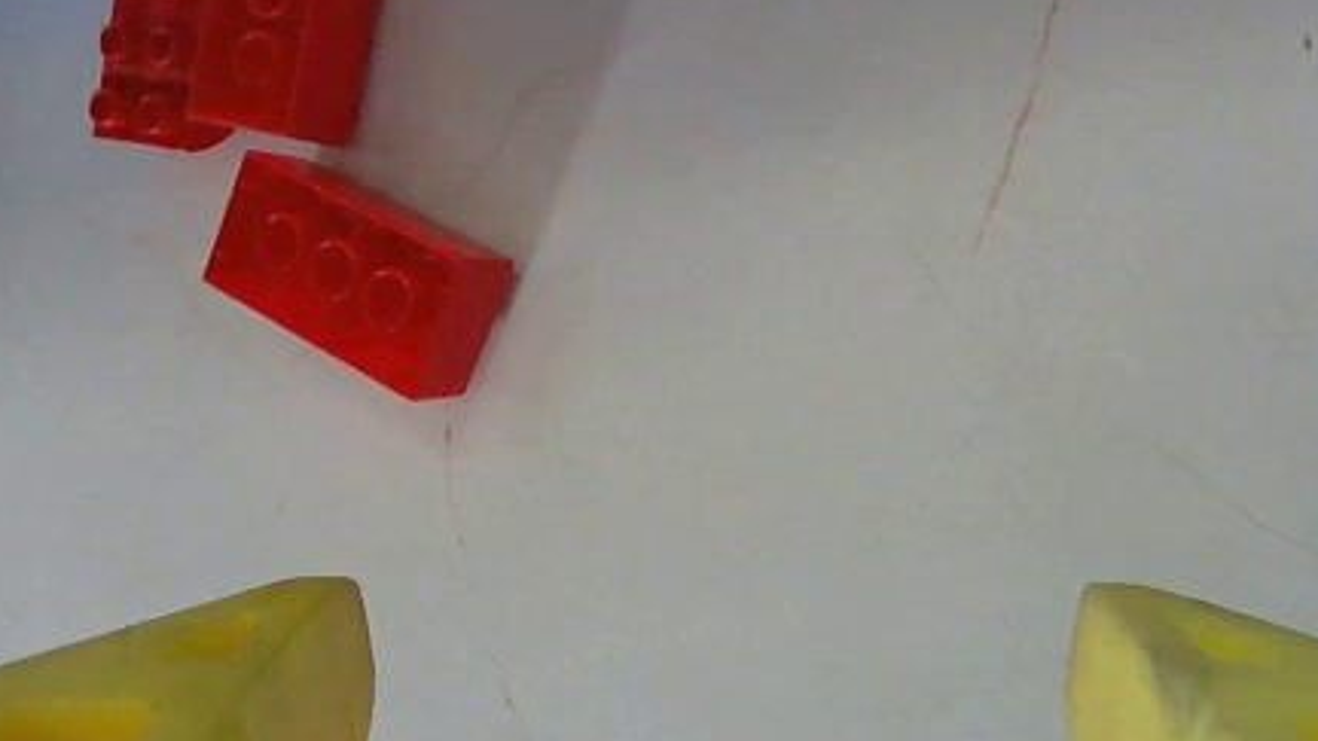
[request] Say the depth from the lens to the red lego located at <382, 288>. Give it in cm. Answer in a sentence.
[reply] The range from the camera to the red lego located at <382, 288> is 24.8 cm.
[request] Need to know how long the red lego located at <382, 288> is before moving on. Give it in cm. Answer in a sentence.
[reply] The estimate for the length of the red lego located at <382, 288> is 6.5 cm.
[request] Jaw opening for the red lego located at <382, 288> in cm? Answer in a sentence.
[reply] The red lego located at <382, 288> measures 3.4 cm across.
